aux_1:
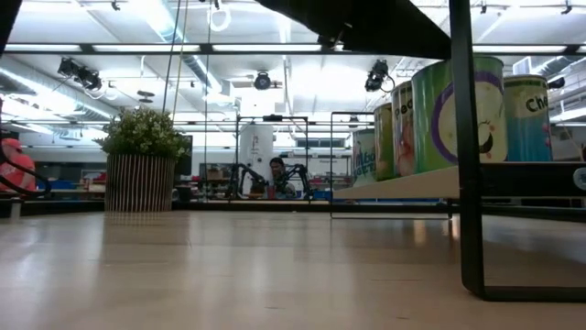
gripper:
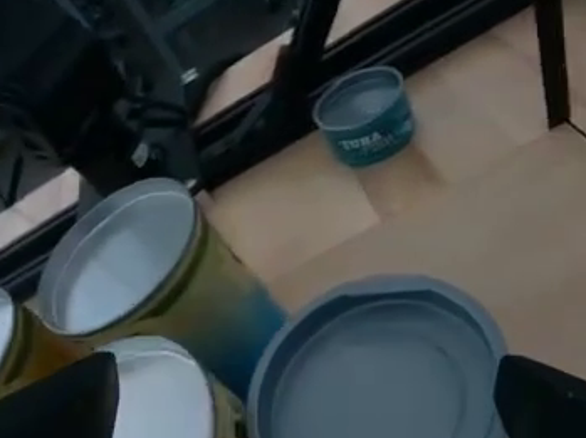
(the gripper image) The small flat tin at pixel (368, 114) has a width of 0.058 m.
